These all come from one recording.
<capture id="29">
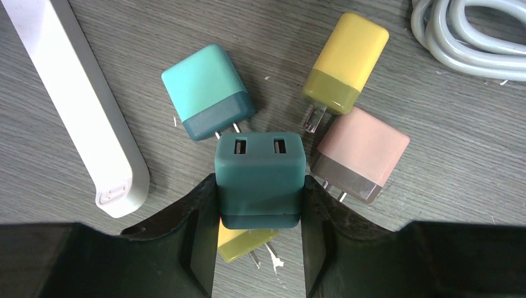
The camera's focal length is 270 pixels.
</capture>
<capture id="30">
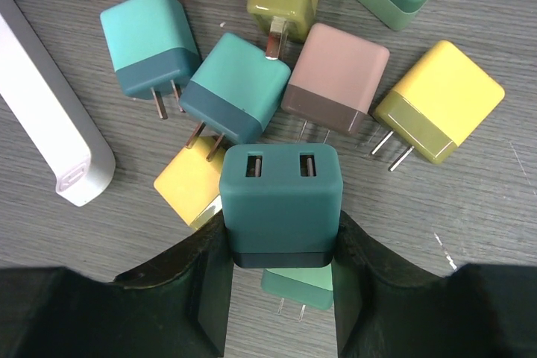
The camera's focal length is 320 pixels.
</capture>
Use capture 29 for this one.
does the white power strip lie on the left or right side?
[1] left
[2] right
1

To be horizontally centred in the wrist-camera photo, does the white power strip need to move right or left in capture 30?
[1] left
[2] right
2

